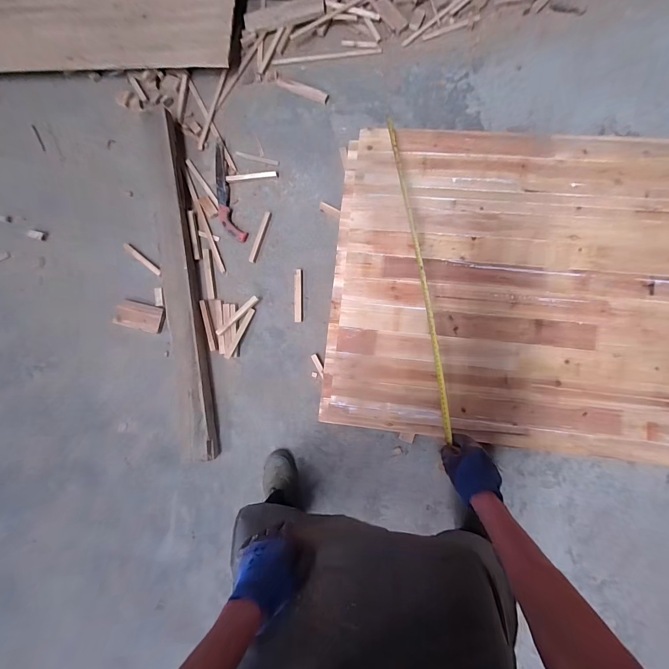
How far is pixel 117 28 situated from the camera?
1198mm

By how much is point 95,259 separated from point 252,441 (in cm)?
87.9

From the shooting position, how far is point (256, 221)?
3.591 feet

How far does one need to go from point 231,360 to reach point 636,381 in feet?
3.915

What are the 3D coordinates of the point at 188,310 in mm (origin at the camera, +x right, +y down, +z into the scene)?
(-481, -78, 1022)

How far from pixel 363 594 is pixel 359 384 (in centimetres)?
48.4

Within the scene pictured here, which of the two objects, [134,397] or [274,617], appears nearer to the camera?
[274,617]

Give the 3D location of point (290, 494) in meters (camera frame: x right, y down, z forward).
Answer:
(-0.135, 0.497, 0.962)

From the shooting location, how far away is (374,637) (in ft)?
1.541

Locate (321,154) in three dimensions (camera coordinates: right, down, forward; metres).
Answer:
(-0.049, -0.648, 1.114)

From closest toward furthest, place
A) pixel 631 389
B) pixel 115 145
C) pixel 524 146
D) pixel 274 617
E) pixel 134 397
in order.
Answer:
pixel 274 617 < pixel 631 389 < pixel 524 146 < pixel 134 397 < pixel 115 145

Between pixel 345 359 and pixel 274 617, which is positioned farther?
pixel 345 359

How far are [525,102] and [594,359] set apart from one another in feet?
2.986

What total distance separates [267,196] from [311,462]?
3.043 ft

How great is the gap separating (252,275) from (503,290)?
796 mm

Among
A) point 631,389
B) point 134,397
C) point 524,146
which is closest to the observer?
point 631,389

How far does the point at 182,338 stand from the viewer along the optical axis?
102.6 centimetres

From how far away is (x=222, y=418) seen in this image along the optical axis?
102.2 centimetres

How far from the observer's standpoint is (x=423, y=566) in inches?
20.70

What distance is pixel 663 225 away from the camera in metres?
0.877

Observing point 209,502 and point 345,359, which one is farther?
point 209,502

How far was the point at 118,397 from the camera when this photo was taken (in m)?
1.085

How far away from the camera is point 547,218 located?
905mm
